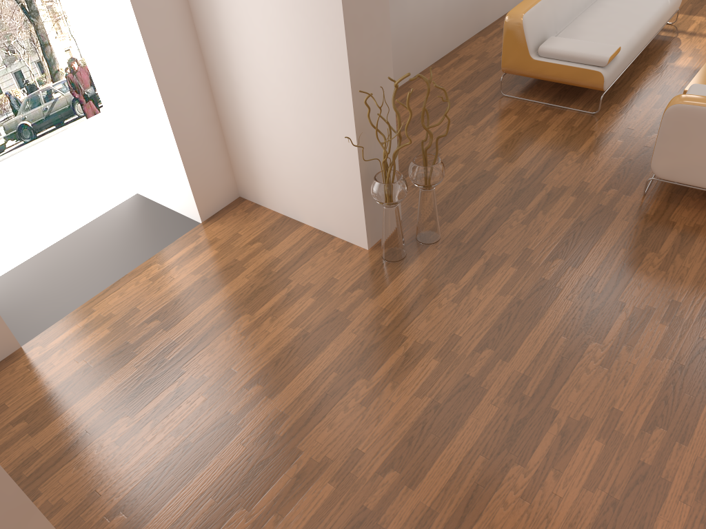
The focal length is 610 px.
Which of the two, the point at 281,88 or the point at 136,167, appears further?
the point at 136,167

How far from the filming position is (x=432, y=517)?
2.38 metres

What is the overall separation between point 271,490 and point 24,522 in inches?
37.1

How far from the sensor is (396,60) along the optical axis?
5140mm

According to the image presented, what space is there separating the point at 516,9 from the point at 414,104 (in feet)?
3.40

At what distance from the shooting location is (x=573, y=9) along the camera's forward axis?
5.10m

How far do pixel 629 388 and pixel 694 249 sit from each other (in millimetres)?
1114

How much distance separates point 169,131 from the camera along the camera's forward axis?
143 inches

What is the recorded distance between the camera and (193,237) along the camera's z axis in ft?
12.9

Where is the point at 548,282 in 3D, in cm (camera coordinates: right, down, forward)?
(105, 9, 330)

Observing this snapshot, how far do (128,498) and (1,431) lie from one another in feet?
2.69

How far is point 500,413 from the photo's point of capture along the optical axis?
270 centimetres

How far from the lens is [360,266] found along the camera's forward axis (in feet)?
11.6

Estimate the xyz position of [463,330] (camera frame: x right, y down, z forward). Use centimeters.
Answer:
(56, 34, 309)

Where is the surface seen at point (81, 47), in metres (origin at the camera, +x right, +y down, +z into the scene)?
(-1.65, -1.32, 3.72)

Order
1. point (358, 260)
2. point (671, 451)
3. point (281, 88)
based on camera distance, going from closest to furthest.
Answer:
point (671, 451) → point (281, 88) → point (358, 260)

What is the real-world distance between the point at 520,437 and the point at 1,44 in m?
4.66

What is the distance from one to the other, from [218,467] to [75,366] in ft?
3.50

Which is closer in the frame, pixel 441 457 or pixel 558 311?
pixel 441 457

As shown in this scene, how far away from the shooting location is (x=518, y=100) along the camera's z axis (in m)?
4.91

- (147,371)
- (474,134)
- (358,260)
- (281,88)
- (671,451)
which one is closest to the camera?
(671,451)

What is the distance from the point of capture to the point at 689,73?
497cm
